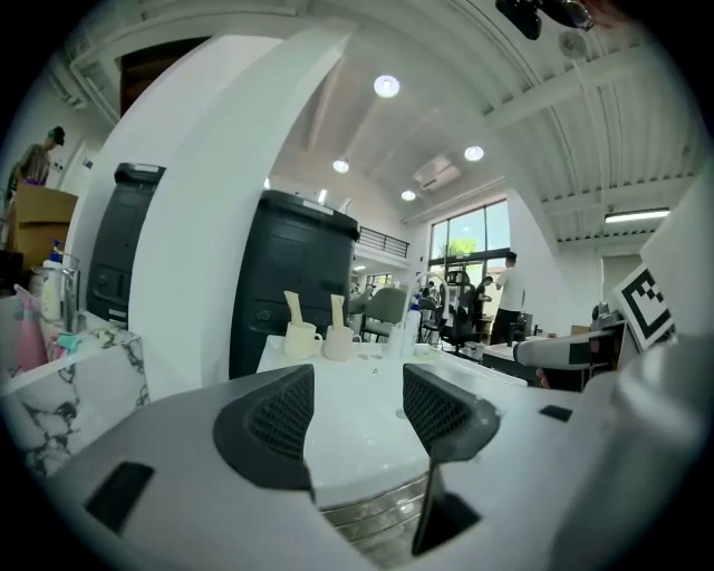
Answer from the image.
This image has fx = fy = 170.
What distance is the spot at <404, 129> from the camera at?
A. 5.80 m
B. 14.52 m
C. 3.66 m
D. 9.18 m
C
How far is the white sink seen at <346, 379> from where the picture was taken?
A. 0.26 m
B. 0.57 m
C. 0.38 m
C
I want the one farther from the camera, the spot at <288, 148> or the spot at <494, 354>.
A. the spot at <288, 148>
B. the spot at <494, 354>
A
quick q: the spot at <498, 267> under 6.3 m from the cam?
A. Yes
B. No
A
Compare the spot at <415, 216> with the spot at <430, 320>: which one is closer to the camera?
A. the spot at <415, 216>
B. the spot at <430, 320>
B
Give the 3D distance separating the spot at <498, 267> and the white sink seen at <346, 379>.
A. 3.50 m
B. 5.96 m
B
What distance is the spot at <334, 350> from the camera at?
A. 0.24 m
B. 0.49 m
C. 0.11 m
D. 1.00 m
B
